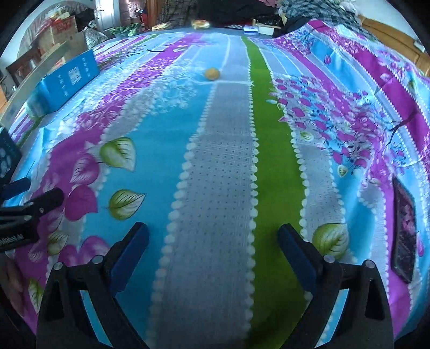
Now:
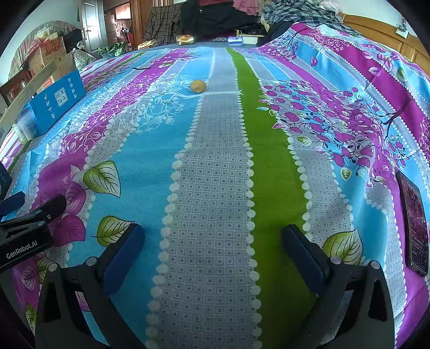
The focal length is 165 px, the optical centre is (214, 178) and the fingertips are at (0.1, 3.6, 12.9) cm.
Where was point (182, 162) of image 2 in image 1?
[195, 144]
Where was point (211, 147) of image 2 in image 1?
[221, 133]
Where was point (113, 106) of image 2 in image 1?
[128, 87]
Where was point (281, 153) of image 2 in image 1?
[284, 145]
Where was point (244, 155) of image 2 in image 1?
[251, 144]
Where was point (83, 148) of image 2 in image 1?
[98, 125]
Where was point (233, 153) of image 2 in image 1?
[241, 141]
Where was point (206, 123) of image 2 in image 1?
[218, 110]
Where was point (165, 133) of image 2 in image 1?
[179, 117]
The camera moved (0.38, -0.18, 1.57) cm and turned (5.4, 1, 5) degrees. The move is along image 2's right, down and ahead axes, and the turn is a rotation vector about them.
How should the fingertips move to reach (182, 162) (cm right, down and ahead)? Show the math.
Same point in image 1: (195, 144)
Lens distortion: small
With the camera's turn undone = (195, 144) rotated by (-5.4, -1, -5) degrees = (190, 162)
Shift in x = 190 - 182 = 8 px, too small to triangulate
Depth: about 14.0 cm
Right of the camera: about -2.8 cm
Down from the camera: about -1.5 cm
Offset = (right, down, depth) - fingertips = (-2.8, -1.5, 14.0) - (0.1, 3.6, 12.9) = (-2.9, -5.1, 1.1) cm
Between the fingers? no
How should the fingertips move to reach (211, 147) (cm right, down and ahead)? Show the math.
Same point in image 1: (221, 133)
Lens distortion: small
With the camera's turn undone = (221, 133) rotated by (-5.4, -1, -5) degrees = (215, 149)
Shift in x = 215 - 211 = 4 px, too small to triangulate
Depth: about 15.5 cm
Right of the camera = (x - centre x) * depth / focal length = (211 - 214) * 15.5 / 165 = -0.3 cm
Down from the camera = (y - centre y) * depth / focal length = (147 - 178) * 15.5 / 165 = -2.9 cm
Offset = (right, down, depth) - fingertips = (-0.3, -2.9, 15.5) - (0.1, 3.6, 12.9) = (-0.4, -6.5, 2.6) cm
Between the fingers? no
